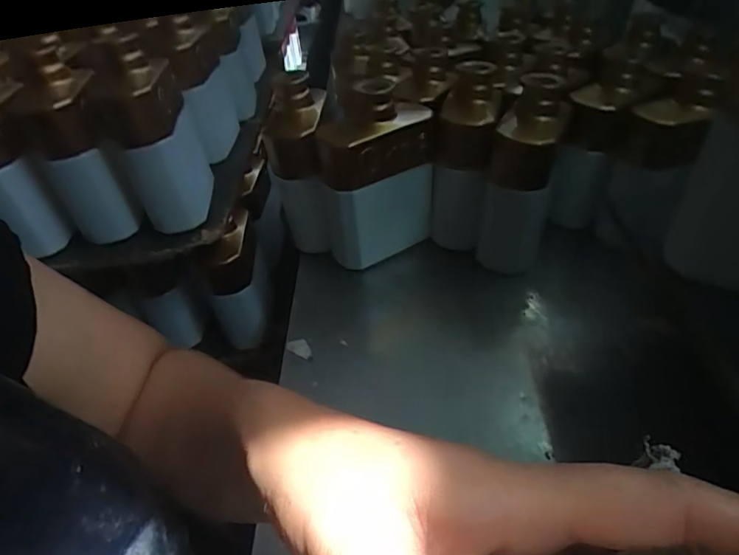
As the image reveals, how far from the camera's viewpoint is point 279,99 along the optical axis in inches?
17.07

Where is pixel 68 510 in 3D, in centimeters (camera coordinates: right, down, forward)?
(-10.0, 7.7, 16.2)

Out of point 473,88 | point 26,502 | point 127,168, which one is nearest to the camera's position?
point 26,502

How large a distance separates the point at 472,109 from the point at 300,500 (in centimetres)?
36.3

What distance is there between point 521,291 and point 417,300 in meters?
0.099

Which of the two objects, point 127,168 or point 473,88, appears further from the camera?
point 127,168

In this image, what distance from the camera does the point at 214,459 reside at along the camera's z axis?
222 millimetres

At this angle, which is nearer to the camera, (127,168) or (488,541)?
(488,541)

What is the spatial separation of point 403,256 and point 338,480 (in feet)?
1.187

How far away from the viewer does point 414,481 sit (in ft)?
0.434

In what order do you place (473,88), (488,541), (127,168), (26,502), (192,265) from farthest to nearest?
(192,265), (127,168), (473,88), (26,502), (488,541)

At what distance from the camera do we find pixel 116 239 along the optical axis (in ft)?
1.544

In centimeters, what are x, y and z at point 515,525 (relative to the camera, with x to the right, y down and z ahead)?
(3.7, 6.2, 12.3)

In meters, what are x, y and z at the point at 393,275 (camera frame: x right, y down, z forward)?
(0.023, -0.002, 0.475)

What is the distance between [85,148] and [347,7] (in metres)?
0.651

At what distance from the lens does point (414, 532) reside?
12.6 cm

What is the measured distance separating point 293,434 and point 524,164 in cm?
33.5

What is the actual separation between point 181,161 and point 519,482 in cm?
43.4

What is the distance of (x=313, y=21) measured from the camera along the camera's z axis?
1092mm

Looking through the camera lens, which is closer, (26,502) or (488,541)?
(488,541)

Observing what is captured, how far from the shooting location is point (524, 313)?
17.33 inches

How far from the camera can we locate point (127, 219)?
0.463m

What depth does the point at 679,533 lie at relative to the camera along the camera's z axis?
11.5 cm
